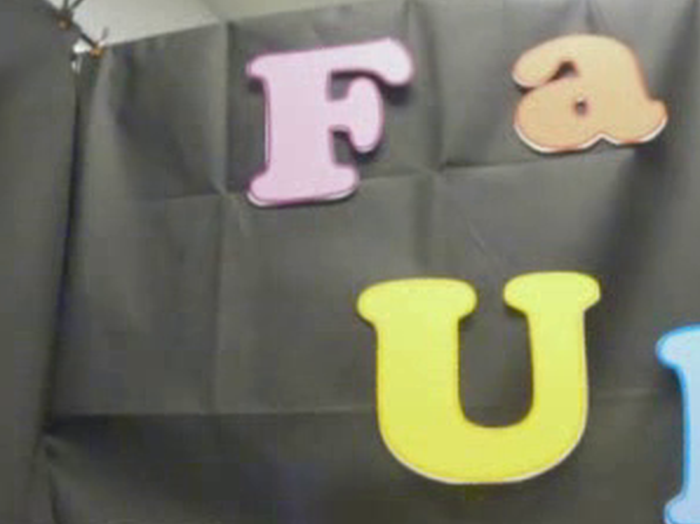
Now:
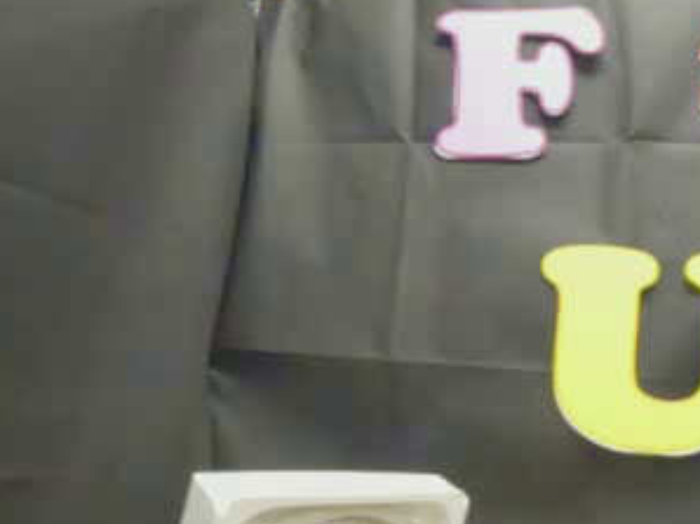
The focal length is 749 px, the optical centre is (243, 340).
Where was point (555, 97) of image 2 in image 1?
[365, 133]
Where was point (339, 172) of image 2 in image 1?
[156, 230]
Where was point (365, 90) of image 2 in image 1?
[180, 143]
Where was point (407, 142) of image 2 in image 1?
[221, 192]
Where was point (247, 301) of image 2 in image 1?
[75, 367]
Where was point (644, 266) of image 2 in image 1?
[460, 295]
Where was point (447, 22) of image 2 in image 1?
[257, 67]
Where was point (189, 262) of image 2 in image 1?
[13, 329]
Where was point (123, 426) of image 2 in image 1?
out of view
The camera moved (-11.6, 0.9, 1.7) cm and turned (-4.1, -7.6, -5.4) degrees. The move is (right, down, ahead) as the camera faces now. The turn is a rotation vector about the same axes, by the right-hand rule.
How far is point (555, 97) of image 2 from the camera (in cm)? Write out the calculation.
In image 1: (365, 133)
Lens distortion: too large to triangulate
Estimated depth ~ 108.8 cm
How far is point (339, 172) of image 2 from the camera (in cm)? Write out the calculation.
In image 1: (156, 230)
Lens distortion: too large to triangulate
Estimated depth ~ 122.7 cm
